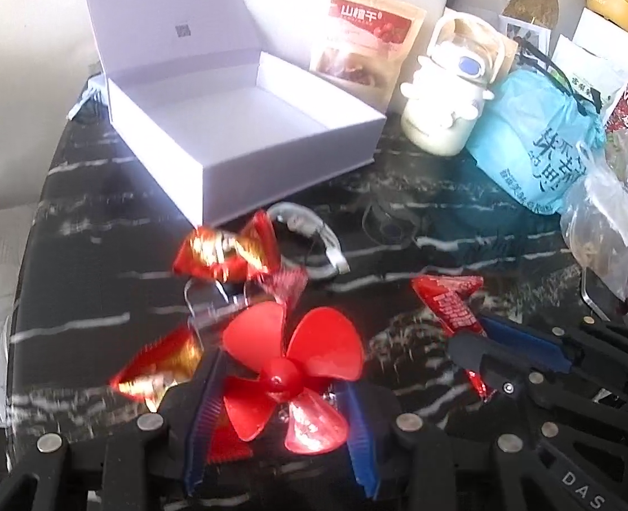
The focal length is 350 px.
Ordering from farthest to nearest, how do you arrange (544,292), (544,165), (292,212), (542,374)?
(544,165) > (544,292) > (292,212) > (542,374)

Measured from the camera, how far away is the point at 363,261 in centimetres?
27.7

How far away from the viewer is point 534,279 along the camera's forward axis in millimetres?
323

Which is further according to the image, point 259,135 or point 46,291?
point 259,135

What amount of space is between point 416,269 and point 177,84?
349 millimetres

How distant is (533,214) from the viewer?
420 millimetres

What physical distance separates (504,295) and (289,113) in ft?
1.07

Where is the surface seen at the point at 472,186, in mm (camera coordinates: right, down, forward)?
(210, -91, 417)

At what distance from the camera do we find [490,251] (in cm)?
33.2

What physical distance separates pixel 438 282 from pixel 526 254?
0.27 metres

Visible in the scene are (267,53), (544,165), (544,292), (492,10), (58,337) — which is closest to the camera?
(58,337)

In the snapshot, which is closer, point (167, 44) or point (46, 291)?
point (46, 291)

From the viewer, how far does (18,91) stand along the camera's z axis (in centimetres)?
44.8

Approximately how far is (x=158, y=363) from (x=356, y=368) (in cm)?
11.2

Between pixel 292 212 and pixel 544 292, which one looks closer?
pixel 292 212

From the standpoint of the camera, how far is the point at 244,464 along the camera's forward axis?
15.8 centimetres

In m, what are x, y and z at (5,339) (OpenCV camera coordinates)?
(-0.497, 0.136, 0.383)

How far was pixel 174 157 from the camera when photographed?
0.24 m

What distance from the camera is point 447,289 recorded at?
15.8 cm

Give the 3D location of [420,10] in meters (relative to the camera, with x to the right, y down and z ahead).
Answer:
(0.145, -0.314, 0.351)

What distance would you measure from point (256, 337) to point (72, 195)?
25.5cm

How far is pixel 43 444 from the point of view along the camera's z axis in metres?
0.05

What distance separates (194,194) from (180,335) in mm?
114
